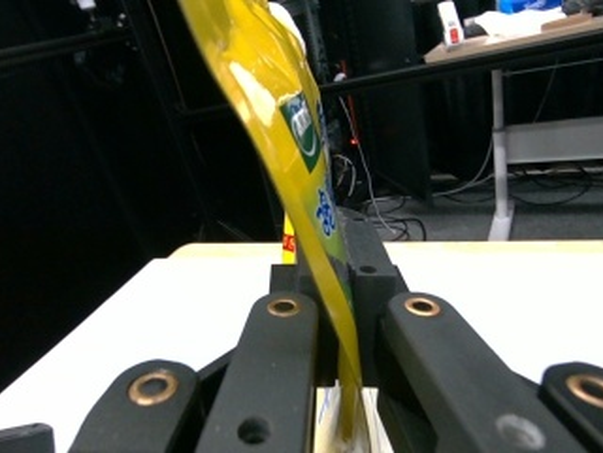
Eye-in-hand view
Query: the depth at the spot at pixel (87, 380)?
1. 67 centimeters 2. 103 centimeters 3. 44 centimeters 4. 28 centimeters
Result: 3.
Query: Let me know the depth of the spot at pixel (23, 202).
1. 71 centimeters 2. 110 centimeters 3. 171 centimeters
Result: 2.
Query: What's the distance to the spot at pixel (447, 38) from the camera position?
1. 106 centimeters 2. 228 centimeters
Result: 1.
